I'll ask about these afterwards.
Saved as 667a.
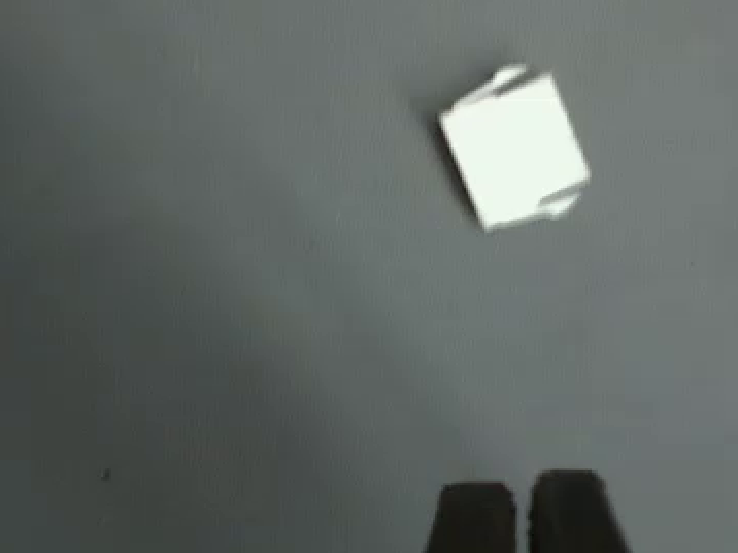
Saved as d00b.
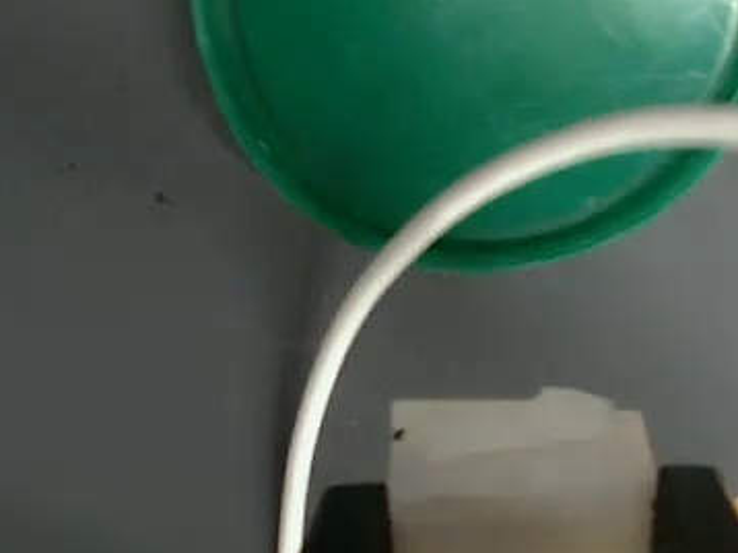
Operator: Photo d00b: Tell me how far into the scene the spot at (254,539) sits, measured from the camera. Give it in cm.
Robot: Approximately 20.9 centimetres
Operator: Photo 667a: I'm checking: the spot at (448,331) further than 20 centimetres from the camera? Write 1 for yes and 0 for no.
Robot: 1
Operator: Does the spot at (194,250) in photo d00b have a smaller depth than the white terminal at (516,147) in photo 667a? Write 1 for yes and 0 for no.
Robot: 1
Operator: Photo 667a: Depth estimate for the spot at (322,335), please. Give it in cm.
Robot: Approximately 25.5 centimetres
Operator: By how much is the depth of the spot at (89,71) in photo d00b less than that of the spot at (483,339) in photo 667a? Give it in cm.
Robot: 7.8 centimetres
